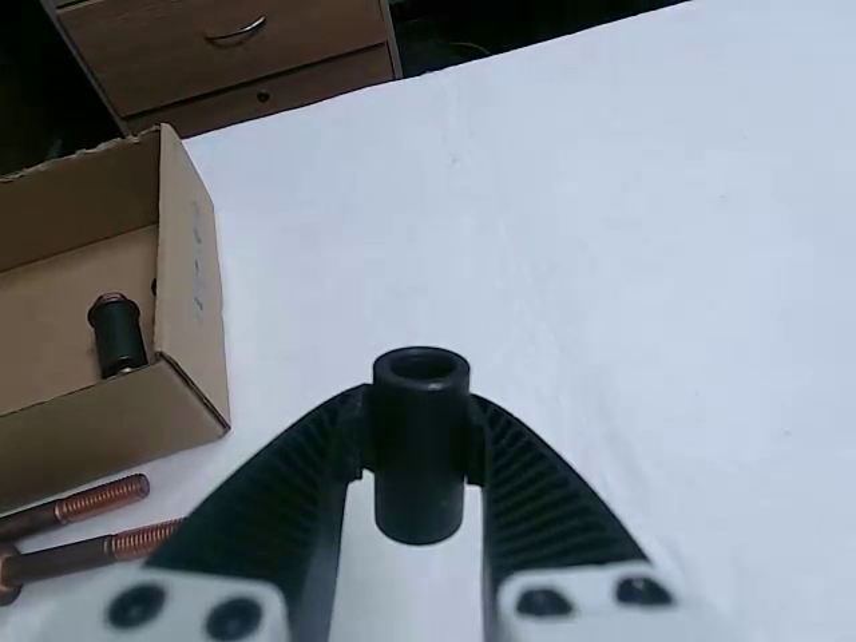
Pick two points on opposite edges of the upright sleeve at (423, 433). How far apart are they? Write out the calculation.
True size: about 4.2 cm
Endpoints: (423, 347), (423, 545)
Apparent size = 545 - 347 = 198 px
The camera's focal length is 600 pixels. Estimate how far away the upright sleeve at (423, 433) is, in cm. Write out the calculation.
Distance from the camera = focal length * true size / apparent size = 600 * 4.2 / 198 = 12.7 cm
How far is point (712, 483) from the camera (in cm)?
18.4
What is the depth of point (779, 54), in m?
0.304
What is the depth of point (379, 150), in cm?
31.5
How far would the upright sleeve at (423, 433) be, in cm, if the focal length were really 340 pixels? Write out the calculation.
Distance from the camera = focal length * true size / apparent size = 340 * 4.2 / 198 = 7.2 cm
